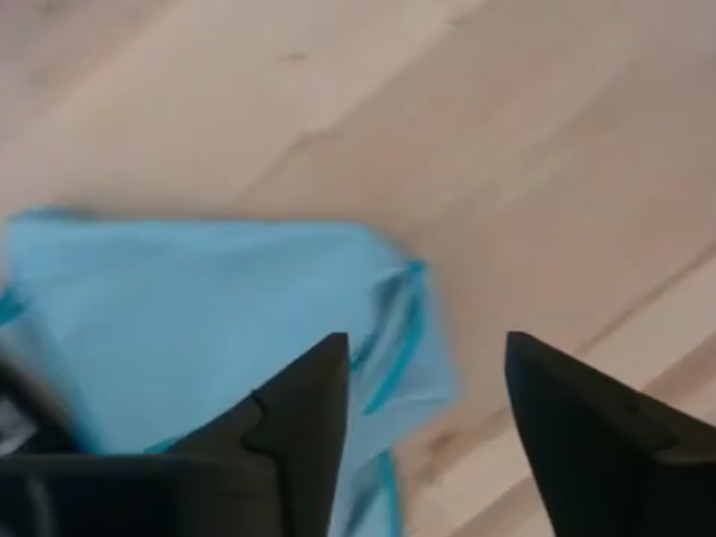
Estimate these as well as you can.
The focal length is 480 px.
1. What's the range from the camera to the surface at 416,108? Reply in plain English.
The camera is 10.1 inches from the surface at 416,108.
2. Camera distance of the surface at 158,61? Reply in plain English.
It's about 9.8 inches away.
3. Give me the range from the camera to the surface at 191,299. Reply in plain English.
Roughly 10.0 inches.
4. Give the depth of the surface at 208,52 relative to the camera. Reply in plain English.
9.8 inches.
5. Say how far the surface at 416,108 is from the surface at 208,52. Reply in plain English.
I'd say 4.3 inches.
